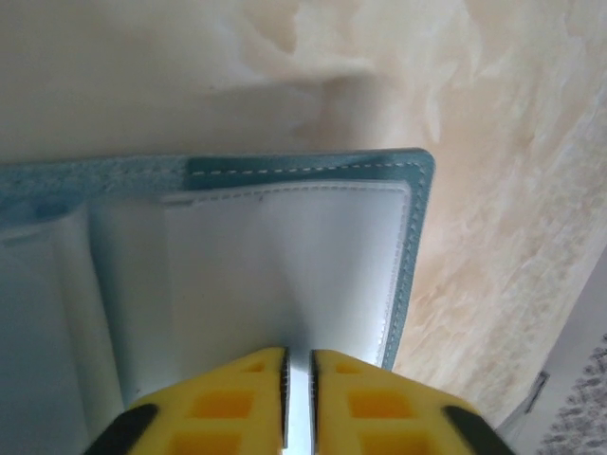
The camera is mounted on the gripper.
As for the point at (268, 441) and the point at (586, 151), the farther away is the point at (586, 151).
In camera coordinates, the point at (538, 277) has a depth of 29.9 centimetres.
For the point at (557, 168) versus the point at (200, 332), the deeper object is the point at (557, 168).
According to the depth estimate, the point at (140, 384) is 8.0 centimetres from the camera.
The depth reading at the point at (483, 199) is 17.1 centimetres.
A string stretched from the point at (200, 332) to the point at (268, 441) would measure 3.6 centimetres.
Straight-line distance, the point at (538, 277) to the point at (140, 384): 31.6 centimetres.
